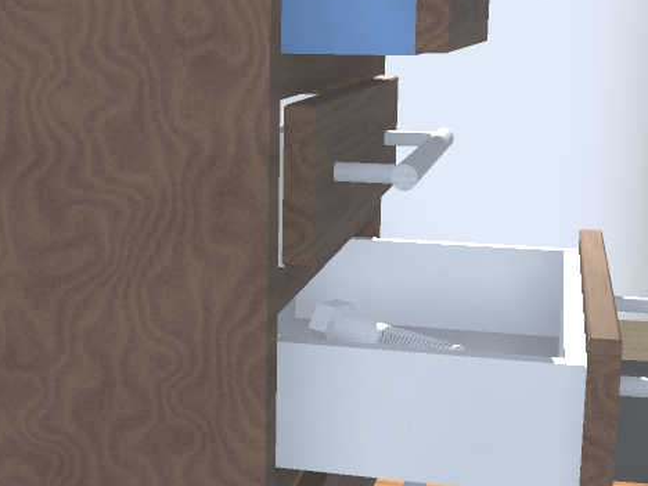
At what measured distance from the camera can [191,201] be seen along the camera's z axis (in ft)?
1.419

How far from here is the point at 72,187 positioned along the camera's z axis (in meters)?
0.441

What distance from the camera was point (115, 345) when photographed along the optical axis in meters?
0.449

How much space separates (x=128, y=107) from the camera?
43.1cm

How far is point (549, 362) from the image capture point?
447mm

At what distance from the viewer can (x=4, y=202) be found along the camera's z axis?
447mm

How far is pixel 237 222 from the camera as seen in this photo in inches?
16.95
